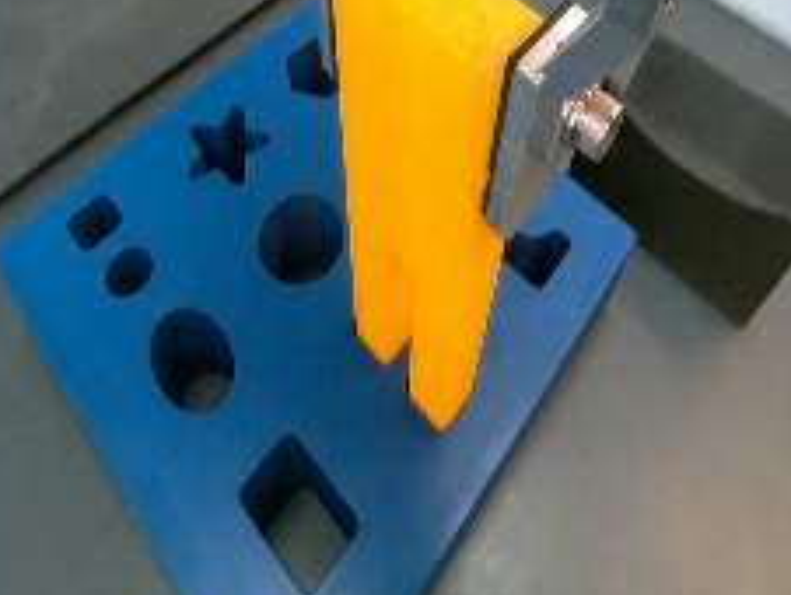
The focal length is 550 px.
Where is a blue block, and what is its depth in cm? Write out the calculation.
Pixel: (208, 257)
Opposite edges: (56, 199), (492, 486)
Apparent size = sqrt((492 - 56)**2 + (486 - 199)**2) = 522 px
Actual size ~ 23.6 cm
Depth = focal length * actual size / apparent size = 550 * 23.6 / 522 = 24.9 cm
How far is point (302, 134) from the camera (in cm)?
30.3
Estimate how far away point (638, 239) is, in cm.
33.0
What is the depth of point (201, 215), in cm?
27.5
